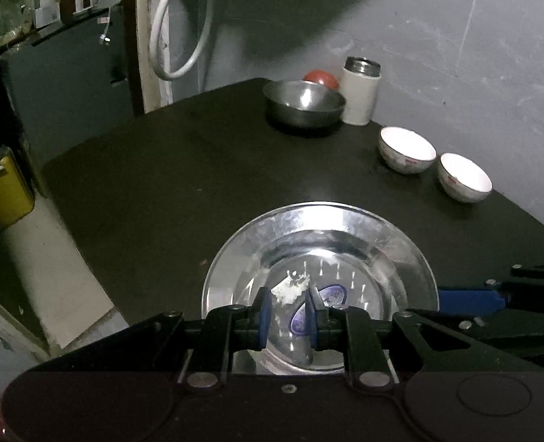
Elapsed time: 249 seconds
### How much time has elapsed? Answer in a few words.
249 seconds

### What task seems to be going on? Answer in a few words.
Handling something on a metal plate

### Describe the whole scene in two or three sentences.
A black gripper is held over a shiny metal plate with a small white clump and a purple oval mark on it. Behind it, on a dark tabletop, are two small white bowls, a metal bowl, a round red item and a white container with a dark lid. A grey wall and a pale hose are in the background.

### Is the surface at x=156, y=97 out past 1300 mm from the camera? True or false?
false

### Tell me how much more distant the red ball at x=321, y=77 is than the shiny steel plate at x=321, y=244.
approx. 241 mm

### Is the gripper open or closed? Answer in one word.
Open

